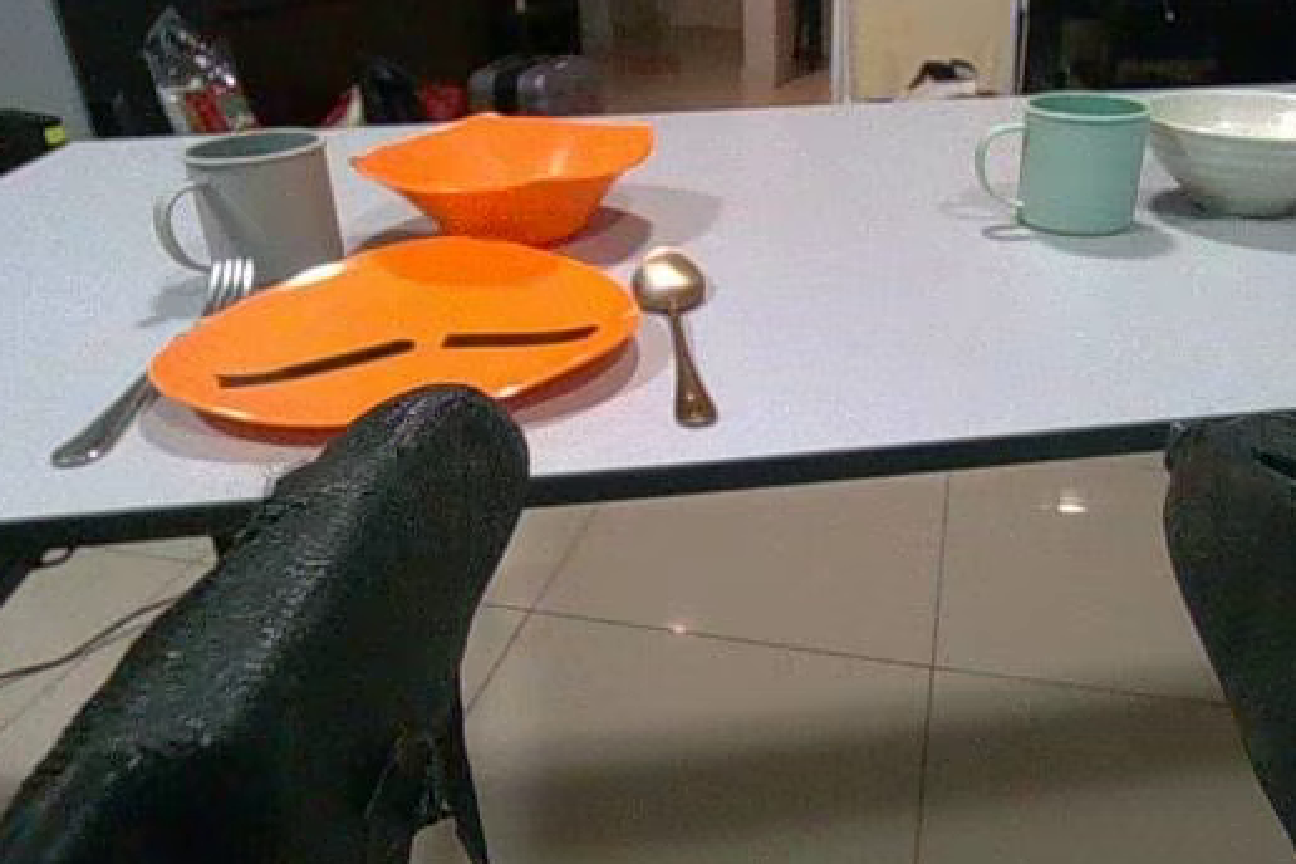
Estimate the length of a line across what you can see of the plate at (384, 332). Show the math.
True span ≈ 22.4 cm
Edge pixels: (151, 375), (623, 289)
Span in pixels = sqrt((623 - 151)^2 + (375 - 289)^2) = 480 px
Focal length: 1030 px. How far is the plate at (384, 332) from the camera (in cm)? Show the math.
Depth = focal length * true span / span in pixels = 1030 * 22.4 / 480 = 48.1 cm
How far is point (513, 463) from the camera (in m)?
0.100
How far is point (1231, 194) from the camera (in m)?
0.670
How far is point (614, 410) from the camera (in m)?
0.450
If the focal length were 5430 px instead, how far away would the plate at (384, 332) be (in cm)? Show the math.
Depth = focal length * true span / span in pixels = 5430 * 22.4 / 480 = 253.4 cm
